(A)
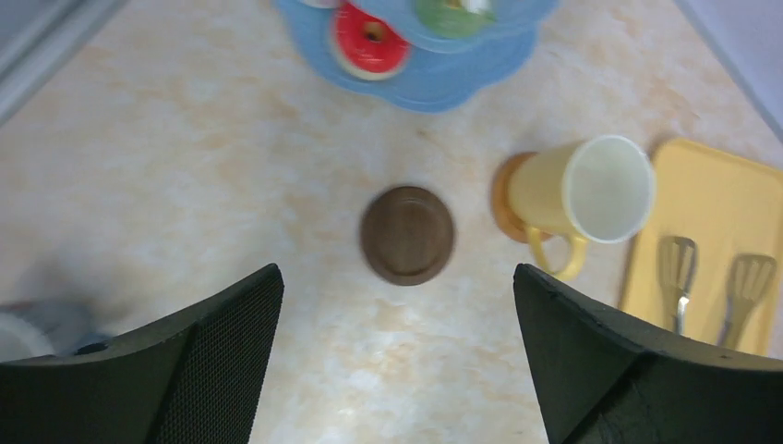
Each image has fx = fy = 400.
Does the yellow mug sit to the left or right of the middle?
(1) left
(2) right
2
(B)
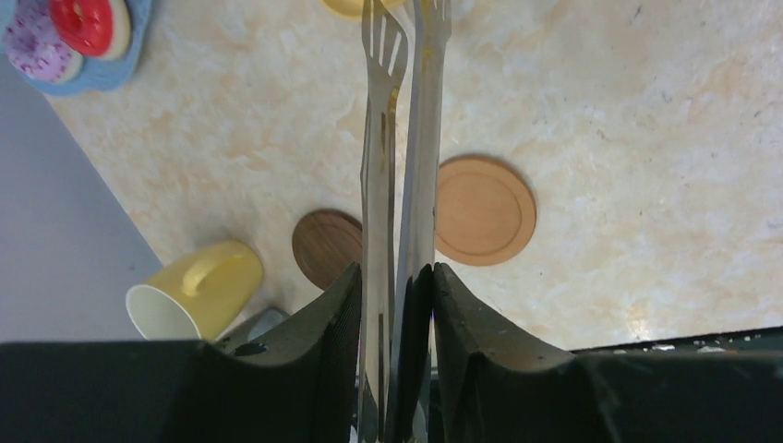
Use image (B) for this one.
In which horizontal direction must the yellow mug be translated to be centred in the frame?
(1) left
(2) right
2
